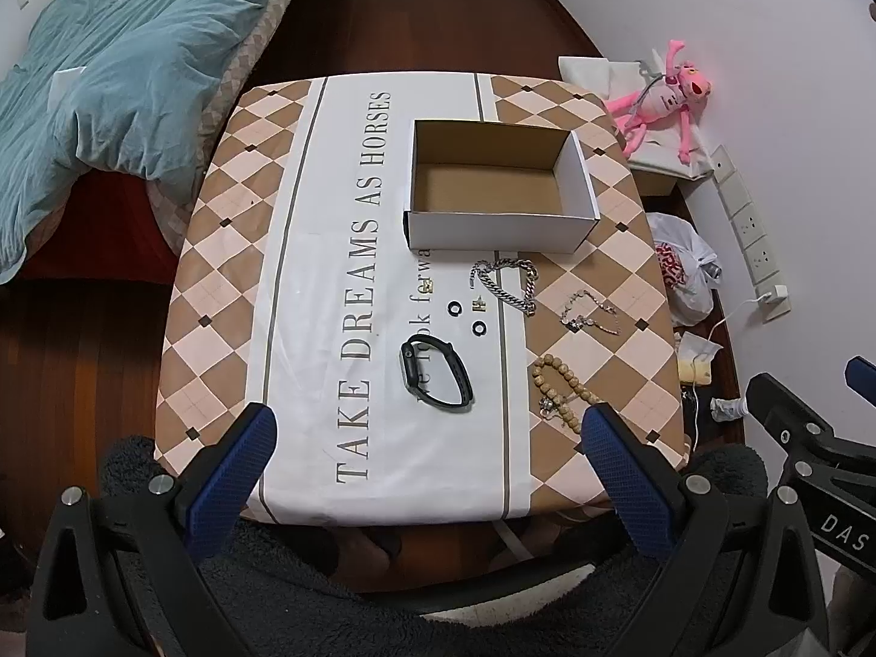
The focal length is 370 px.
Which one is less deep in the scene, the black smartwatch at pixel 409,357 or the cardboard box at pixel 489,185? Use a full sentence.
Between the black smartwatch at pixel 409,357 and the cardboard box at pixel 489,185, the one that comes first in depth is the black smartwatch.
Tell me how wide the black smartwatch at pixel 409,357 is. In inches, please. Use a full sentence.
From the image, the width of the black smartwatch at pixel 409,357 is estimated at 2.1 in.
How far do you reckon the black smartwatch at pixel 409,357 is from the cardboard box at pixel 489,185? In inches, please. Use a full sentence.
The distance from the black smartwatch at pixel 409,357 to the cardboard box at pixel 489,185 is 8.5 in.
